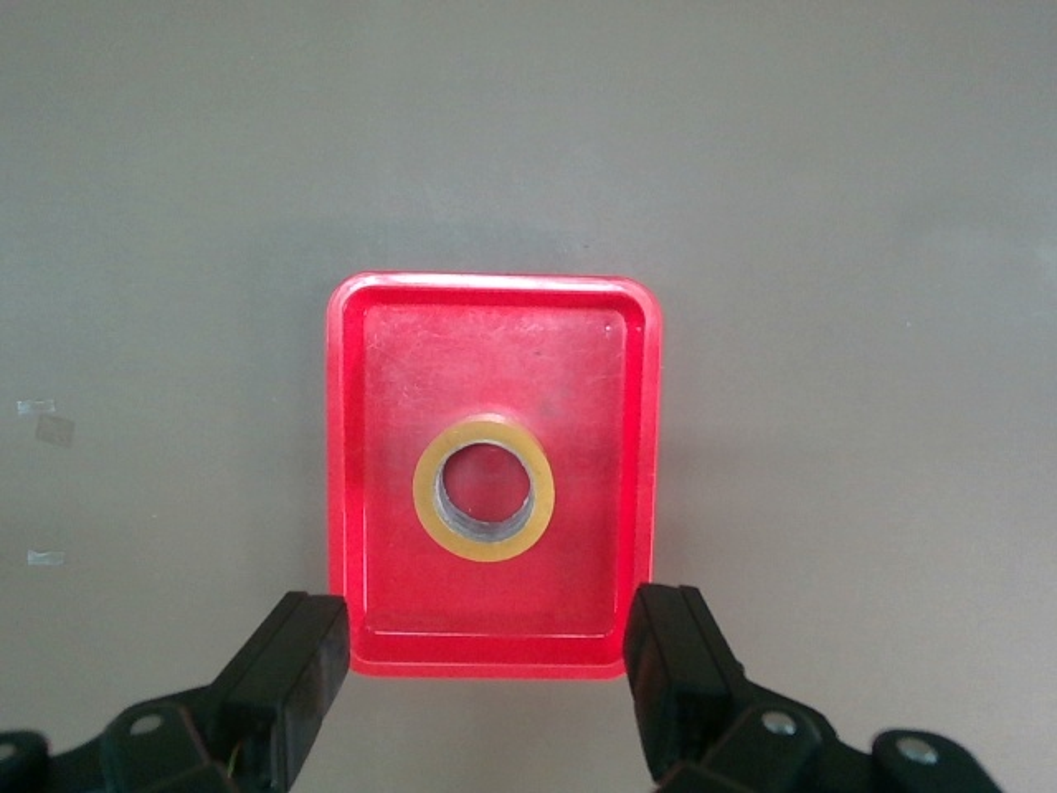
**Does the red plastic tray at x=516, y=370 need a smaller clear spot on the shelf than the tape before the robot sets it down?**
no

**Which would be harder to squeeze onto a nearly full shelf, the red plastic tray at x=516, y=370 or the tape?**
the red plastic tray

